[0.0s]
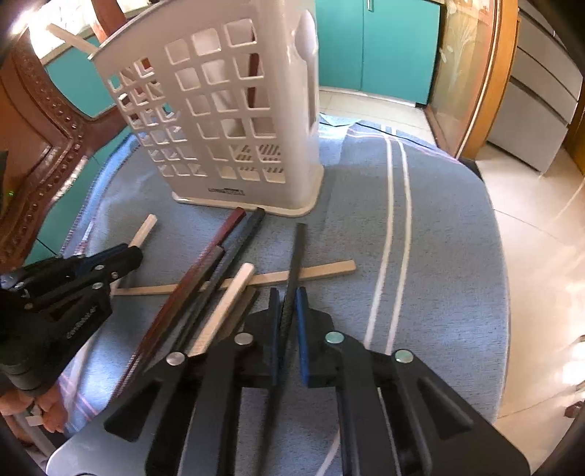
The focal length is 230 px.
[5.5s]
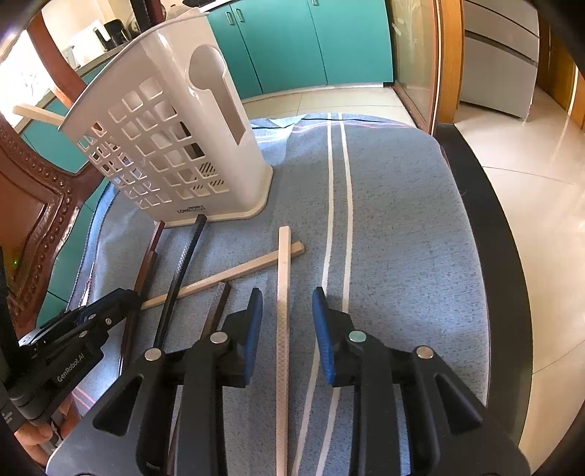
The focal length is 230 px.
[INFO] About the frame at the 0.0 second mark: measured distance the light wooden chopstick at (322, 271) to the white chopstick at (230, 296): 6 cm.
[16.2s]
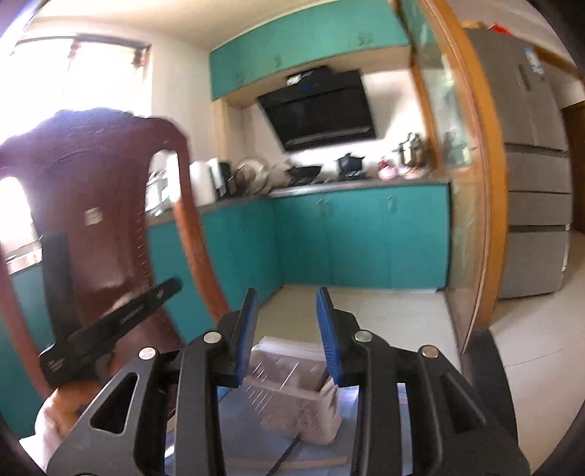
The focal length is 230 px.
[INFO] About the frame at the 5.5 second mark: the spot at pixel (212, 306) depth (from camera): 15 cm.
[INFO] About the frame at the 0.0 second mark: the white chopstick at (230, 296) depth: 13 cm.
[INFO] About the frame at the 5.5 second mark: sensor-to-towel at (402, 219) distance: 14 cm.
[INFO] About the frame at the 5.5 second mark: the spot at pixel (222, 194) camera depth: 17 cm.
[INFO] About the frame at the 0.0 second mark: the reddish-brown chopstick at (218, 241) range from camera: 16 cm.
